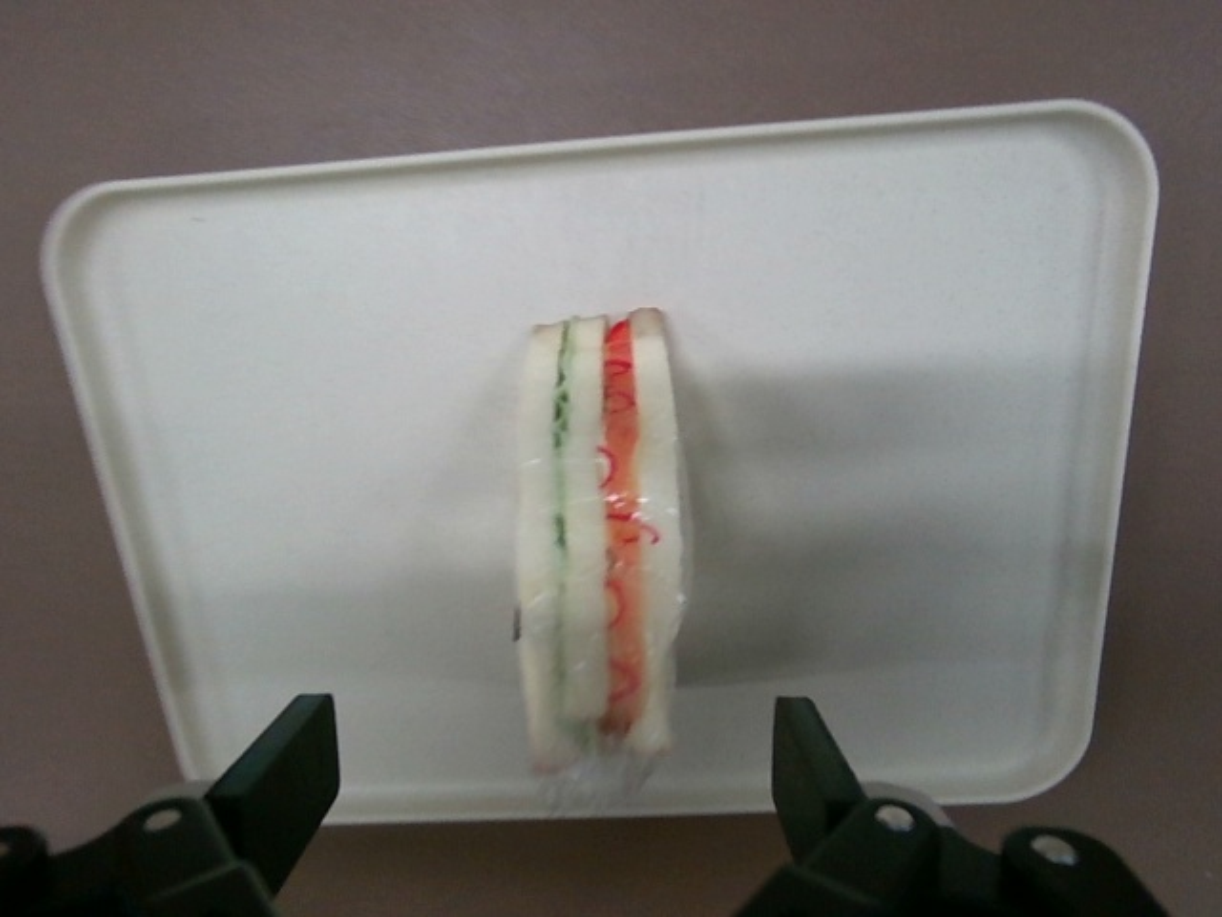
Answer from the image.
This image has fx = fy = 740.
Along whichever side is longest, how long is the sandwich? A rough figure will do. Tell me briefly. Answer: I make the sandwich about 14 cm.
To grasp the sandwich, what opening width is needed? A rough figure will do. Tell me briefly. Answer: Maybe 5 cm.
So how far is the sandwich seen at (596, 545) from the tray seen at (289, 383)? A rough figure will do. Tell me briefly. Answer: They're about 15 cm apart.
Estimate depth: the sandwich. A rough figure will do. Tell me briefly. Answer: Close to 20 cm.
